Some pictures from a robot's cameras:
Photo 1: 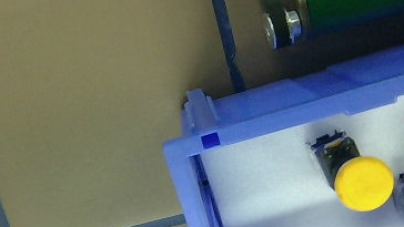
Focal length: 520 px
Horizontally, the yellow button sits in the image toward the right.
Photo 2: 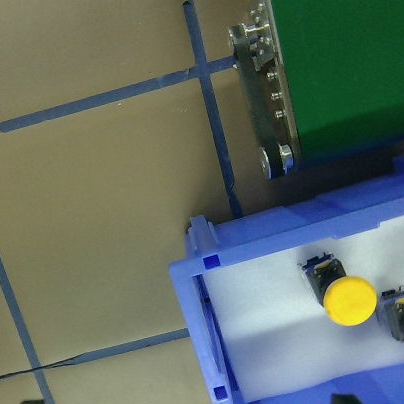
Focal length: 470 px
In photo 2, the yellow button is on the right.
